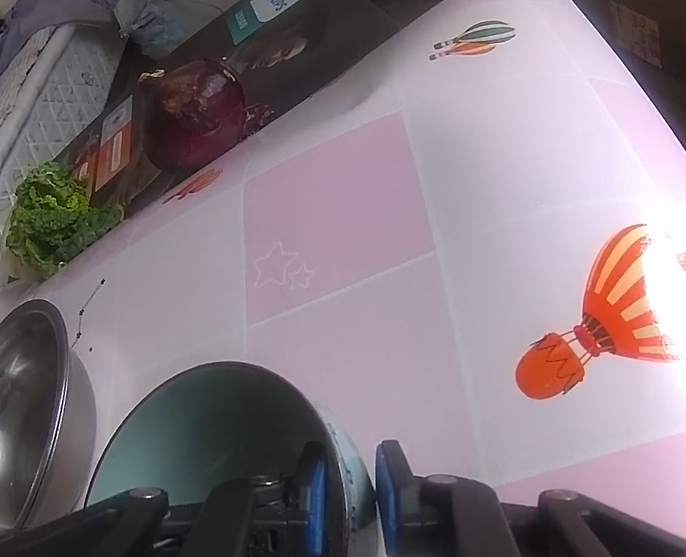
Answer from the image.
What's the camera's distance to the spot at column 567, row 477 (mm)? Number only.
152
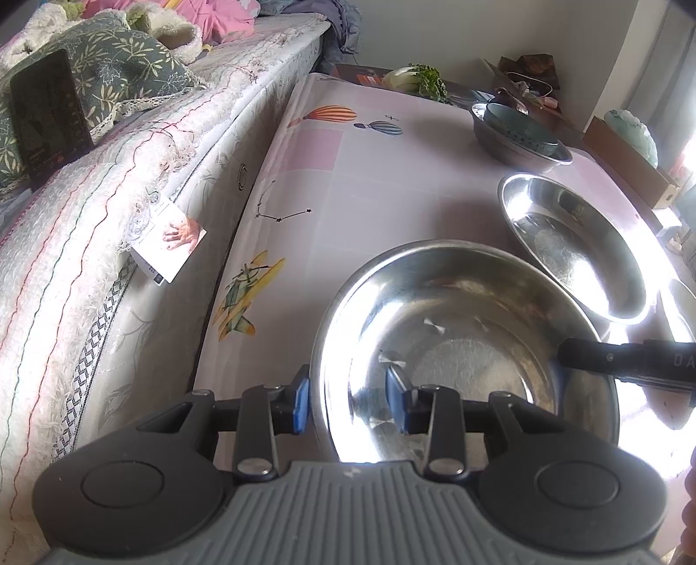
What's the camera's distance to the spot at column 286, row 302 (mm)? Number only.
205
